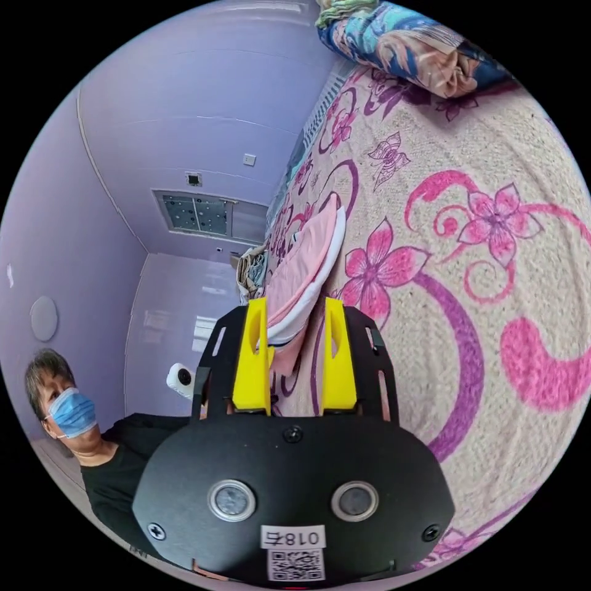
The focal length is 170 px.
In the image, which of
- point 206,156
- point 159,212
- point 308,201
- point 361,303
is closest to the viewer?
point 361,303

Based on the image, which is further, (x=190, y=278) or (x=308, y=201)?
(x=190, y=278)

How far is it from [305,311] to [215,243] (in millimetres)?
2881

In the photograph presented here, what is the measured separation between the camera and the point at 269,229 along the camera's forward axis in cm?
140.0

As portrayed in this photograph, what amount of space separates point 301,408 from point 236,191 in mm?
2027

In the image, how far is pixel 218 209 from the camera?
1.907m

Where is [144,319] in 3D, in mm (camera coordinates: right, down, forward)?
(-2754, 346, 2464)

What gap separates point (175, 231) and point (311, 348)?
3032 mm

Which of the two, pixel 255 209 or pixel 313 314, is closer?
pixel 313 314

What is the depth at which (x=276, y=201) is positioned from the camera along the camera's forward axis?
1.421 meters

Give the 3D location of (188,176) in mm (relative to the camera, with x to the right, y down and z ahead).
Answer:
(-1120, -1294, 1343)

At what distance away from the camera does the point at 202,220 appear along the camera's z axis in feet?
6.886

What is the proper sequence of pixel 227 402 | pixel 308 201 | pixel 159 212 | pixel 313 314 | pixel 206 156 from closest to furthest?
pixel 227 402 → pixel 313 314 → pixel 308 201 → pixel 206 156 → pixel 159 212

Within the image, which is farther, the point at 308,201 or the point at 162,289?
the point at 162,289

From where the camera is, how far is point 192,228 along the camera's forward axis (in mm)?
2262

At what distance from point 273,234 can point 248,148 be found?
0.864 metres

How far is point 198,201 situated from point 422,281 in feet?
7.823

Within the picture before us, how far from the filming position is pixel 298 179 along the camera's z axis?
715mm

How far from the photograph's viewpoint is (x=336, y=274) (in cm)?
28.4

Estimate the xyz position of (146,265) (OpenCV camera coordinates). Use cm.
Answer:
(-297.7, -71.1, 266.7)

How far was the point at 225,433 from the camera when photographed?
0.141 feet

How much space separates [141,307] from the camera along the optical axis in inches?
97.84

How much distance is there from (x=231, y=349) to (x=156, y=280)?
3755 mm
